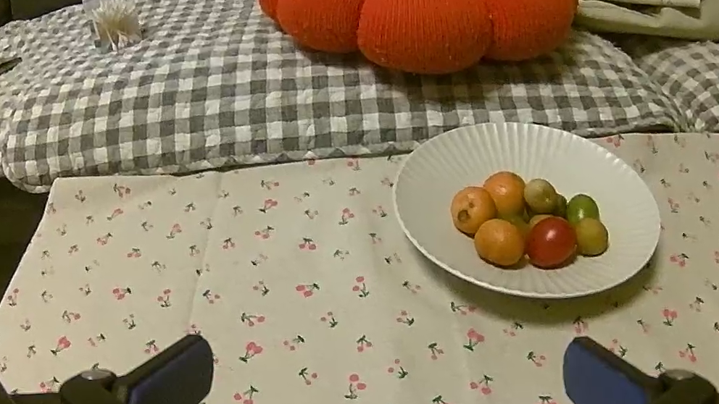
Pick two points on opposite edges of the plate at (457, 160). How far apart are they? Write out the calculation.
Actual size ≈ 20.9 cm
Edges: (397, 178), (657, 242)
Size in pixels = √((657 − 397)² + (242 − 178)²) = 268 px
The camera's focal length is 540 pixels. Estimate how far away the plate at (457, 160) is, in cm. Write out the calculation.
Depth = focal length × actual size / size in pixels = 540 × 20.9 / 268 = 42.1 cm
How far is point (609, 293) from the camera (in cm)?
37.3
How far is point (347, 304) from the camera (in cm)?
37.8
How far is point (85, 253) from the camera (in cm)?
41.8
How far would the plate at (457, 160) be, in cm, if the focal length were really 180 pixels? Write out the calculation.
Depth = focal length × actual size / size in pixels = 180 × 20.9 / 268 = 14.0 cm
